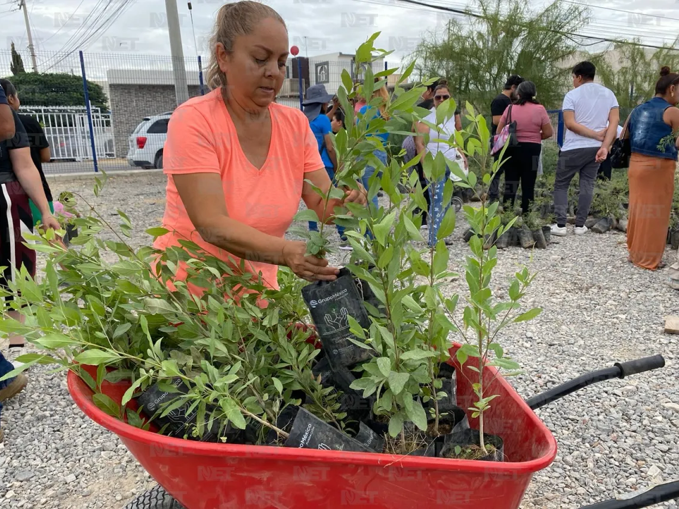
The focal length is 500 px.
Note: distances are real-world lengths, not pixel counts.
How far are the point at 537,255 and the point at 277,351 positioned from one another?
4.84 metres

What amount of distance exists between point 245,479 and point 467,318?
61 cm

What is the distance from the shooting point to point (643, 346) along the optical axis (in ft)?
11.2

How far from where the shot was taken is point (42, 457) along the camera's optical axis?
95.9 inches

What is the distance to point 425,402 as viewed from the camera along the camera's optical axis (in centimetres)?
131

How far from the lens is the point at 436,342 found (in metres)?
1.25

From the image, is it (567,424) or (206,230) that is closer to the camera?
(206,230)

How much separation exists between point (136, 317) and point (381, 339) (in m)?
0.63

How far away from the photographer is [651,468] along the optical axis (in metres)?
2.25

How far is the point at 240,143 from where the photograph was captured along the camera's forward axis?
5.23ft

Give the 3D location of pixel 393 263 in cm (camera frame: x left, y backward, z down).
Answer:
(-12, -111, 2)

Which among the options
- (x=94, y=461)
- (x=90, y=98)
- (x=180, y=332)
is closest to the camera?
(x=180, y=332)

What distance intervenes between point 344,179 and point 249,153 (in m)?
0.48

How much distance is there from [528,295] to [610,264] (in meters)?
1.28

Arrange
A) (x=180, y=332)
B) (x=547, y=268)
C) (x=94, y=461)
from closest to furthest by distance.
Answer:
(x=180, y=332)
(x=94, y=461)
(x=547, y=268)

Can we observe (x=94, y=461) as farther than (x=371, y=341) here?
Yes

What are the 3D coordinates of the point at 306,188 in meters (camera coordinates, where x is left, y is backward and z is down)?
(0.12, -1.82, -0.24)

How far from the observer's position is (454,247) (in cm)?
581

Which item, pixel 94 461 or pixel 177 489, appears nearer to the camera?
pixel 177 489

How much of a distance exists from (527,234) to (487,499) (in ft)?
16.8

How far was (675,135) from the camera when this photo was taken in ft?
14.6

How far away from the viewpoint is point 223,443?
45.5 inches

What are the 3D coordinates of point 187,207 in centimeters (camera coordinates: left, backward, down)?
(44, -146, -14)
